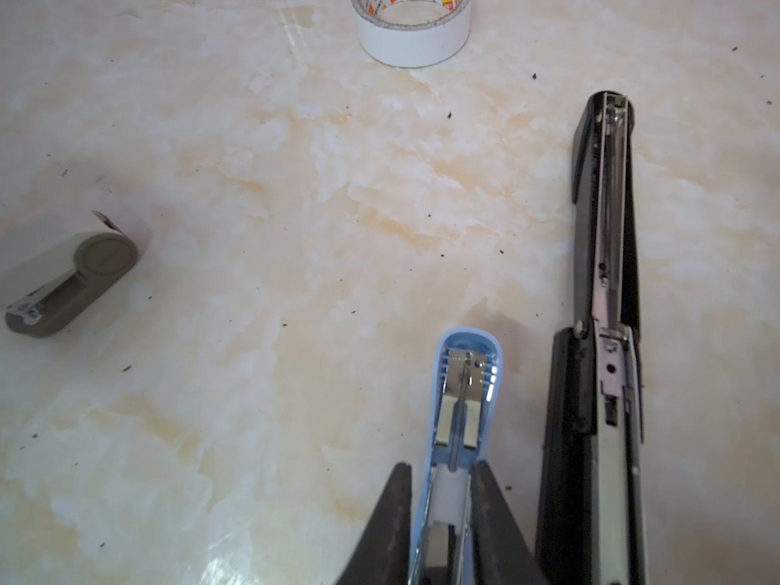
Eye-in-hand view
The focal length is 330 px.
which way to nudge the arm for the tape roll at (x=414, y=33), left or right
[A] left [B] right

A

What's the along-axis gap between the gripper tips and the tape roll at (x=414, y=33)?
[A] 80.4 centimetres [B] 21.6 centimetres [C] 41.7 centimetres [D] 11.2 centimetres

B

